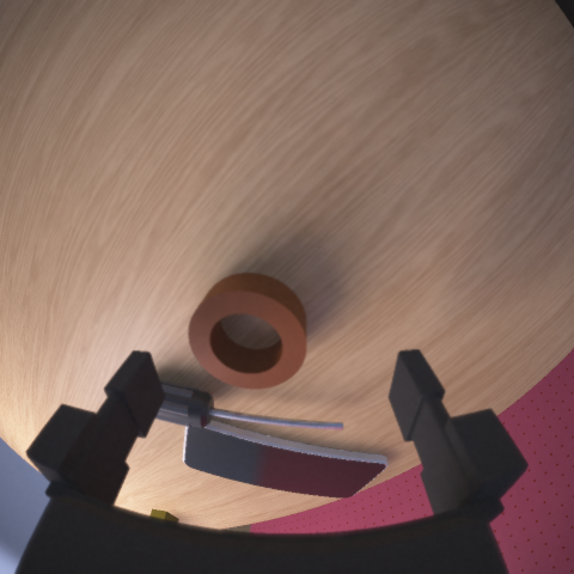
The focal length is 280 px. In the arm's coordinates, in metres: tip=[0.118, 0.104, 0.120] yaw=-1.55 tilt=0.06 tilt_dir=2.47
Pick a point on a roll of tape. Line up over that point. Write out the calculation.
Roll of tape: pixel (242, 359)
Spot straight below the gripper: (278, 335)
Offset right in the image ~ -0.018 m
Offset up in the image ~ -0.008 m
Image right, in the arm's axes = (cos(yaw), sin(yaw)) = (cos(-1.55), sin(-1.55)) = (0.021, -1.000)
Image up, in the arm's axes = (-sin(yaw), cos(yaw)) = (1.000, 0.021)
Move = offset right * image right + offset up * image up = -0.018 * (0.021, -1.000) + (-0.008) * (1.000, 0.021) = (-0.008, 0.018) m
New position = tip + move = (0.118, 0.104) + (-0.008, 0.018) = (0.110, 0.122) m
Length of the move = sqrt((-0.008)**2 + 0.018**2) = 0.01970 m
Lined up to begin with (within 0.02 m)? 0.01970 < 0.02, so yes
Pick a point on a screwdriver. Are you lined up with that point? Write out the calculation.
Screwdriver: pixel (201, 410)
Spot straight below the gripper: (278, 335)
Offset right in the image ~ -0.043 m
Offset up in the image ~ -0.039 m
Image right, in the arm's axes = (cos(yaw), sin(yaw)) = (cos(-1.55), sin(-1.55)) = (0.021, -1.000)
Image up, in the arm's axes = (-sin(yaw), cos(yaw)) = (1.000, 0.021)
Move = offset right * image right + offset up * image up = -0.043 * (0.021, -1.000) + (-0.039) * (1.000, 0.021) = (-0.040, 0.042) m
New position = tip + move = (0.118, 0.104) + (-0.040, 0.042) = (0.078, 0.146) m
Length of the move = sqrt((-0.040)**2 + 0.042**2) = 0.058 m
Lined up (within 0.02 m)? 0.058 >= 0.02, so no
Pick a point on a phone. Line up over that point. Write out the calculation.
Phone: pixel (279, 462)
Spot straight below the gripper: (278, 335)
Offset right in the image ~ -0.005 m
Offset up in the image ~ -0.107 m
Image right, in the arm's axes = (cos(yaw), sin(yaw)) = (cos(-1.55), sin(-1.55)) = (0.021, -1.000)
Image up, in the arm's axes = (-sin(yaw), cos(yaw)) = (1.000, 0.021)
Move = offset right * image right + offset up * image up = -0.005 * (0.021, -1.000) + (-0.107) * (1.000, 0.021) = (-0.107, 0.003) m
New position = tip + move = (0.118, 0.104) + (-0.107, 0.003) = (0.011, 0.107) m
Length of the move = sqrt((-0.107)**2 + 0.003**2) = 0.107 m
Lined up to begin with (within 0.02 m)? 0.107 >= 0.02, so no
